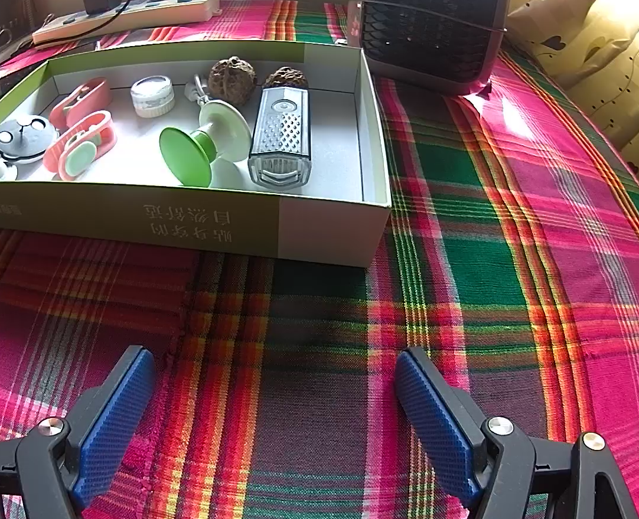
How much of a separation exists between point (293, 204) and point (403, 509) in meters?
0.107

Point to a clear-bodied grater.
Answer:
[280,138]

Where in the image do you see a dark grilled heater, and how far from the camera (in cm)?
[432,2], 19.6 cm

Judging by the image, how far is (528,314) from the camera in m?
0.142

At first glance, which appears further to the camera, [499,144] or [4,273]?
[499,144]

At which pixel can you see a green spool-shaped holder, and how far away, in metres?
[204,142], 0.148 metres

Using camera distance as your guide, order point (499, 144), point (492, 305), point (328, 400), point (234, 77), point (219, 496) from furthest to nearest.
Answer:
1. point (499, 144)
2. point (234, 77)
3. point (492, 305)
4. point (328, 400)
5. point (219, 496)

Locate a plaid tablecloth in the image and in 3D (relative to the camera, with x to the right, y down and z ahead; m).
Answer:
(540, 239), at (0.120, -0.010, 0.170)

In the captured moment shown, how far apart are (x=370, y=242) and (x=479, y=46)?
0.190 m

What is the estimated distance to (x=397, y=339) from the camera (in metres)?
0.130

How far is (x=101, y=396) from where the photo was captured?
7.5 centimetres

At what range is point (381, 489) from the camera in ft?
0.321

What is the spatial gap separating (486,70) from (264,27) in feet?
0.762

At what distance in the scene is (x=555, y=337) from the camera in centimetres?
13.6

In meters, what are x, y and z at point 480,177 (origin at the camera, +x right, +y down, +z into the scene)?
(0.095, -0.047, 0.195)

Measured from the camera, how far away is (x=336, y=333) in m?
0.129

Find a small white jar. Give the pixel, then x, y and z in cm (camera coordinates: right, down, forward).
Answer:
[152,95], at (-9.8, -10.1, 18.7)

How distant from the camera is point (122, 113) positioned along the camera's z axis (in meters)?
0.200

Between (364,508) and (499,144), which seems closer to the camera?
(364,508)

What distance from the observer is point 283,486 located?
96mm

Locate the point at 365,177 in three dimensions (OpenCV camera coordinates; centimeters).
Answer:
(2.3, -4.0, 17.3)

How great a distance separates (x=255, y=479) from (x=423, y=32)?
27.3 centimetres

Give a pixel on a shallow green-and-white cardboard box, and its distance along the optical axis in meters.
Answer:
[168,221], 0.127 meters
